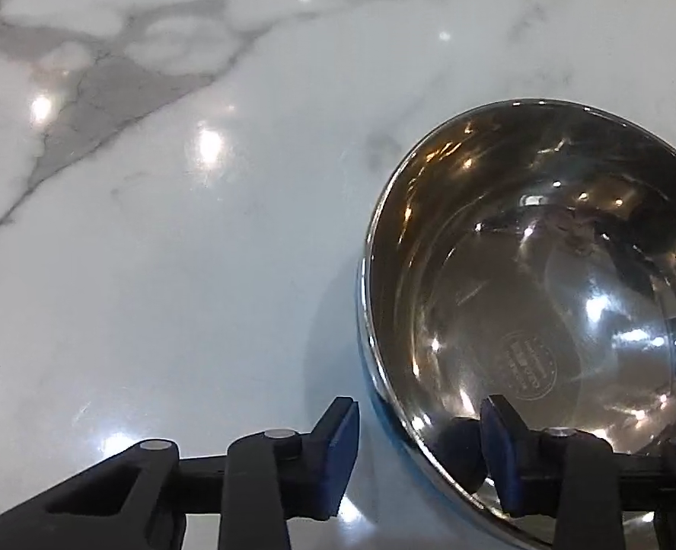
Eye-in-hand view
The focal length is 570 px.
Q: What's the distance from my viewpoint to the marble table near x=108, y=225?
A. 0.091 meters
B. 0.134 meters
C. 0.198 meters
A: C. 0.198 meters
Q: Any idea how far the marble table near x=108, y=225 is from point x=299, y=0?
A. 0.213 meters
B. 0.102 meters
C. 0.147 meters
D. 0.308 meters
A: C. 0.147 meters
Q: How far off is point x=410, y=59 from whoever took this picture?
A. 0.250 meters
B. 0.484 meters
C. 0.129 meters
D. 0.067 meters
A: A. 0.250 meters
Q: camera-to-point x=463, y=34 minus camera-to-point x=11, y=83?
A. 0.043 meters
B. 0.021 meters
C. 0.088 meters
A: A. 0.043 meters
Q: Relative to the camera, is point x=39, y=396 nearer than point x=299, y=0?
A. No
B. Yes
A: B. Yes
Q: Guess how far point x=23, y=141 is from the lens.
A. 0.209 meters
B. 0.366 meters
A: A. 0.209 meters
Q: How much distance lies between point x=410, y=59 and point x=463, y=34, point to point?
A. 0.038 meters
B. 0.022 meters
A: A. 0.038 meters
